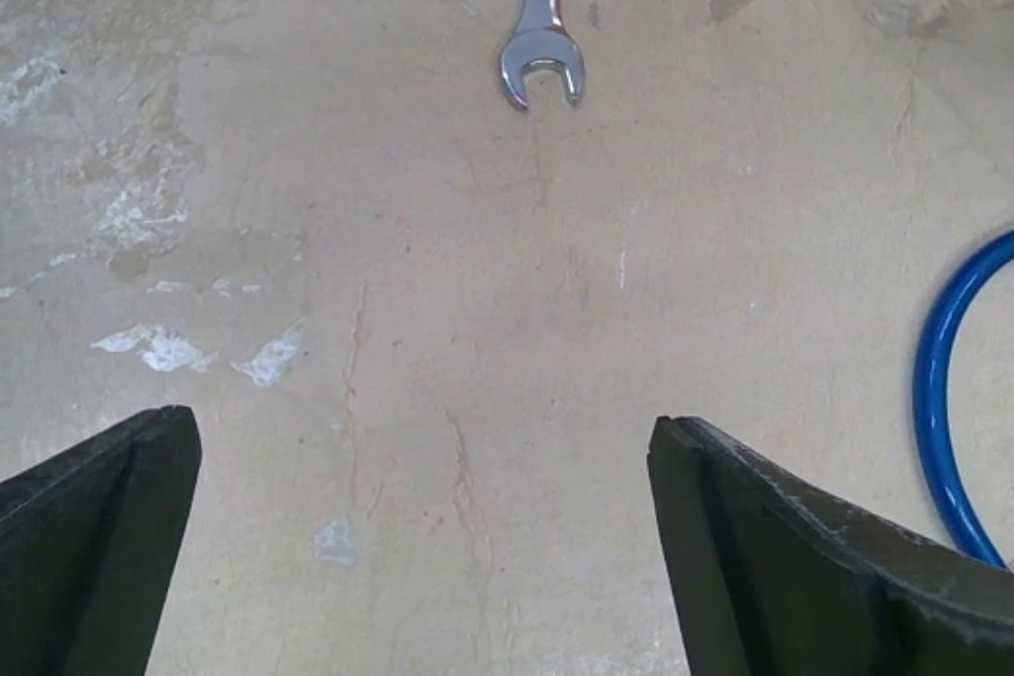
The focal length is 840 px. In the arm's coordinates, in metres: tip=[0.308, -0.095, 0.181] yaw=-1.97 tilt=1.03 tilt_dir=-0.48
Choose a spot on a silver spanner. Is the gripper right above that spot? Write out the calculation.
Silver spanner: pixel (542, 45)
Going straight down, the gripper lands at: (373, 438)
Offset right in the picture ≈ 0.064 m
Offset up in the picture ≈ 0.157 m
Picture right, in the arm's axes = (cos(yaw), sin(yaw)) = (cos(-1.97), sin(-1.97)) = (-0.389, -0.921)
Picture up, in the arm's axes = (-sin(yaw), cos(yaw)) = (0.921, -0.389)
Move = offset right × picture right + offset up × picture up = 0.064 × (-0.389, -0.921) + 0.157 × (0.921, -0.389) = (0.120, -0.120) m
Goal = tip + move = (0.308, -0.095) + (0.120, -0.120) = (0.428, -0.215) m
Distance to move = √(0.120² + (-0.120)²) = 0.170 m
Lined up (within 0.02 m)? 0.170 ≥ 0.02, so no
